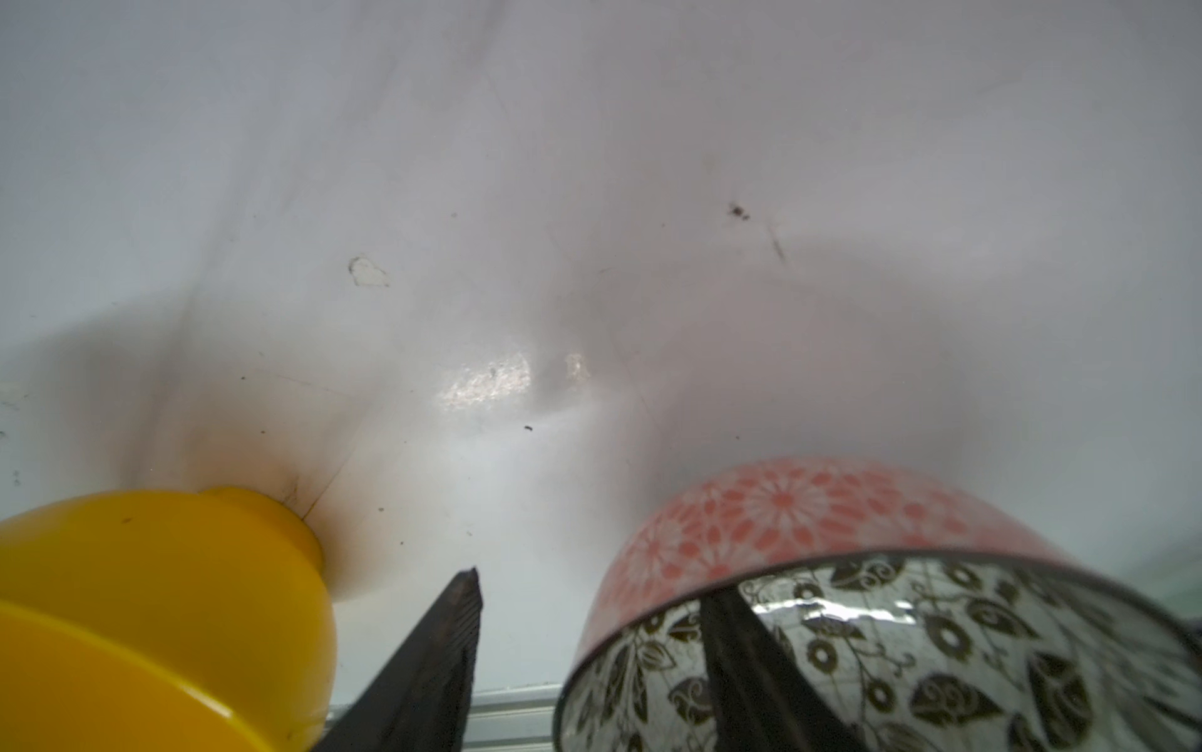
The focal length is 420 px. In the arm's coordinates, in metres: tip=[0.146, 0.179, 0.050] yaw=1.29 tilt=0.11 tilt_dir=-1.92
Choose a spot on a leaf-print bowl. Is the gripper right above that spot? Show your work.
Leaf-print bowl: pixel (941, 625)
Where the gripper would land: (580, 595)
Gap right in the image ≈ 0.095 m
Gap up in the image ≈ -0.024 m
Image right, in the arm's axes = (cos(yaw), sin(yaw)) = (cos(1.29), sin(1.29)) = (0.277, 0.961)
Image up, in the arm's axes = (-sin(yaw), cos(yaw)) = (-0.961, 0.277)
Move = gap right × image right + gap up × image up = 0.095 × (0.277, 0.961) + (-0.024) × (-0.961, 0.277) = (0.049, 0.085) m
Goal = tip + move = (0.146, 0.179) + (0.049, 0.085) = (0.195, 0.264) m
Length of the move = √(0.049² + 0.085²) = 0.098 m
Lined up (within 0.02 m)? 0.098 ≥ 0.02, so no
